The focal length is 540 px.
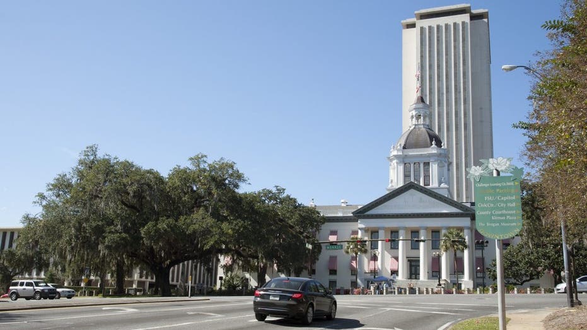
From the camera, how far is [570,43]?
51.2ft

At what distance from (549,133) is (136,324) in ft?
43.3

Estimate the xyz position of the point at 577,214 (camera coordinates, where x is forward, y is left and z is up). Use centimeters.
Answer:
(1888, -995, -175)

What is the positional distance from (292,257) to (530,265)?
29.3 m

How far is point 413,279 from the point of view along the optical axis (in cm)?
7744

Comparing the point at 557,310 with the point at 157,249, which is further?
the point at 157,249

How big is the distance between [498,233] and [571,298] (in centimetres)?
1543

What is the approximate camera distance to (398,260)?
79438mm

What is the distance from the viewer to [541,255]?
214ft

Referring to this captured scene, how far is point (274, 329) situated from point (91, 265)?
3777 centimetres

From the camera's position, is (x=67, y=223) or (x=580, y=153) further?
(x=67, y=223)

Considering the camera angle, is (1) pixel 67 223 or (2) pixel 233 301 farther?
(1) pixel 67 223

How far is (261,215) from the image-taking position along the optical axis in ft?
193

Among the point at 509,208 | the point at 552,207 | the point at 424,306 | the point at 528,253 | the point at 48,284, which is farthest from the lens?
the point at 528,253

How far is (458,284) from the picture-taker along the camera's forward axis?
69000mm

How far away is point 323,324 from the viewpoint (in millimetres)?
17109

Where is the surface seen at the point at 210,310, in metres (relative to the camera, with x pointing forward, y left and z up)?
(21.42, 3.31, -5.80)

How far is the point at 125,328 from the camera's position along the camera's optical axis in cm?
1395

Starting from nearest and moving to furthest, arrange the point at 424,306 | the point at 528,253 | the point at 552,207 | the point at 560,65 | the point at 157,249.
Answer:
1. the point at 560,65
2. the point at 552,207
3. the point at 424,306
4. the point at 157,249
5. the point at 528,253

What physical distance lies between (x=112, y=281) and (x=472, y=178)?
63.2 metres

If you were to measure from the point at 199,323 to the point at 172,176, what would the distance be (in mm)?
38963

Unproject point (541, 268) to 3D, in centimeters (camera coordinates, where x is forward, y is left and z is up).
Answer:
(6569, -3033, -1262)

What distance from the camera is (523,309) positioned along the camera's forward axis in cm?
2762
